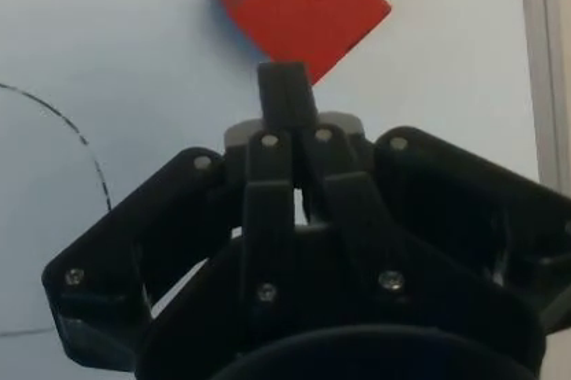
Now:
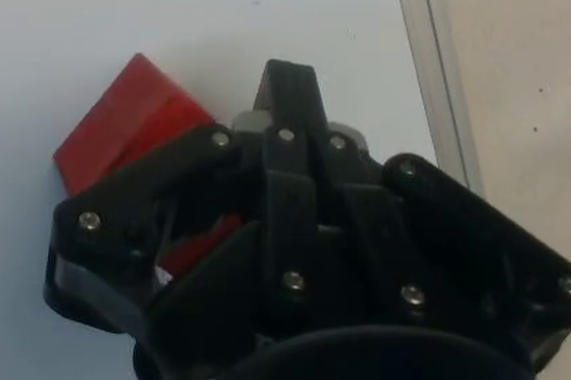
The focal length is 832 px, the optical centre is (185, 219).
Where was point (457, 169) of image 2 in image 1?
[542, 40]
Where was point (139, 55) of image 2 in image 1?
out of view
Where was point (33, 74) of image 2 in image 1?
out of view
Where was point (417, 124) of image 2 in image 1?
out of view
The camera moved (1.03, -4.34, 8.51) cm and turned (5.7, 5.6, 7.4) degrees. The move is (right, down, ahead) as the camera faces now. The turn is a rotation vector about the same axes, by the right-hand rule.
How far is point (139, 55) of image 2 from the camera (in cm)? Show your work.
Same point in image 1: out of view, so can't triangulate
Depth ≈ 28.5 cm
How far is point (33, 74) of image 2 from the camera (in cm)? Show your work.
Same point in image 1: out of view, so can't triangulate
Depth ≈ 28.3 cm
